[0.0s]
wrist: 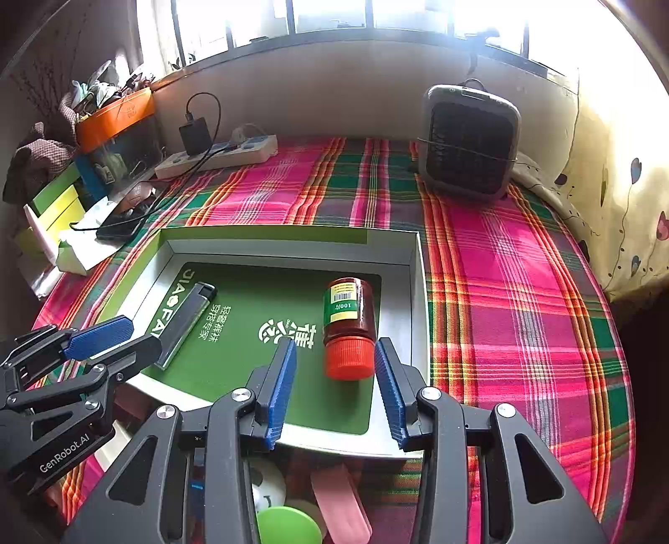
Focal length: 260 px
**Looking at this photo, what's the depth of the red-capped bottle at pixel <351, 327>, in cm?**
13.7 centimetres

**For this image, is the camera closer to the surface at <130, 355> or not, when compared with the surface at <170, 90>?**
yes

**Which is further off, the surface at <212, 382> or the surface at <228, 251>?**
the surface at <228, 251>

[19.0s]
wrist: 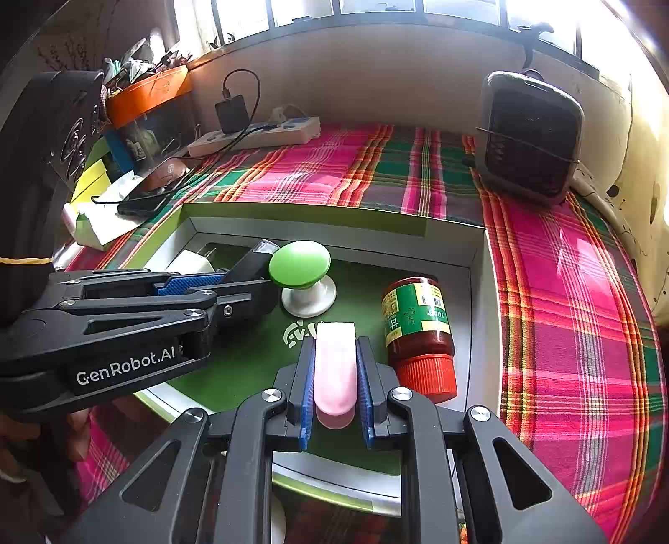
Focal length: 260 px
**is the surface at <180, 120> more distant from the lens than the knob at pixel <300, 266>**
yes

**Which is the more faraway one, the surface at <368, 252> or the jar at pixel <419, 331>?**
the surface at <368, 252>

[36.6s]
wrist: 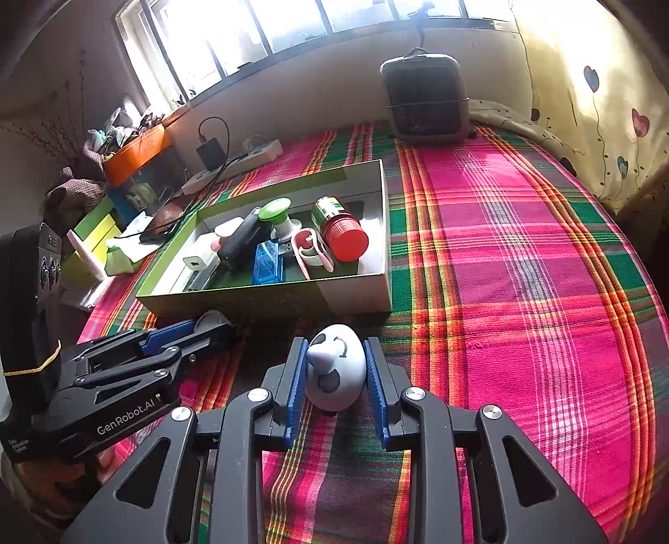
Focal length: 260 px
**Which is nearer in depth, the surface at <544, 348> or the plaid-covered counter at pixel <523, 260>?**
the surface at <544, 348>

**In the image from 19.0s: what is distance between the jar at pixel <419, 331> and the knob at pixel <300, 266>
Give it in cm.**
6.7 centimetres

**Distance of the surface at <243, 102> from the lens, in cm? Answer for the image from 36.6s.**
47.7 centimetres

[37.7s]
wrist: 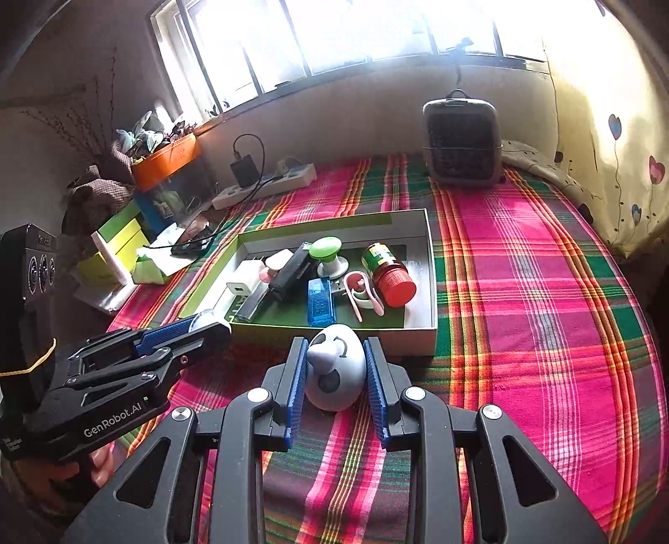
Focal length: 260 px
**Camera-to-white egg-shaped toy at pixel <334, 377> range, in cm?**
10.7 centimetres

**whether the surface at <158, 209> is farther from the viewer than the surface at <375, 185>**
yes

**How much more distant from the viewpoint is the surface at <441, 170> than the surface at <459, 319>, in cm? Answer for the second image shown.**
12.4 centimetres

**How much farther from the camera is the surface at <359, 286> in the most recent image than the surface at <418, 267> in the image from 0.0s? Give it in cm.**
5.8 centimetres

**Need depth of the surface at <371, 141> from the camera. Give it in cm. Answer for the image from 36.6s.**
37.9 centimetres

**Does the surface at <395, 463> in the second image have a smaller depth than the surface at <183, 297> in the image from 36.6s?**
yes

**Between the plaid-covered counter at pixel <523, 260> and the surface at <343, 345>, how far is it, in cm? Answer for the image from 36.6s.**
14.1 centimetres

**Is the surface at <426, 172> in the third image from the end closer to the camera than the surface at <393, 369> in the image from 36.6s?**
no

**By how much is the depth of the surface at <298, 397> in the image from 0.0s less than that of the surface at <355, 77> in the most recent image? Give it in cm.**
27.1 centimetres

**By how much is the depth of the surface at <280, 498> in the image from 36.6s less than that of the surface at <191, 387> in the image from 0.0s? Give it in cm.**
5.1 centimetres

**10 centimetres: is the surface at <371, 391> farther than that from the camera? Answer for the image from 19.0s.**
no

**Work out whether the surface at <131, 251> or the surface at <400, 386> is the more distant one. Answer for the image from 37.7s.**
the surface at <131, 251>

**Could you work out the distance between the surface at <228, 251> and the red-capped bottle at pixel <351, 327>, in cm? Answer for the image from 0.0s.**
14.6 centimetres

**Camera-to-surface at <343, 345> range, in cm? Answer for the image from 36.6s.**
11.4 centimetres

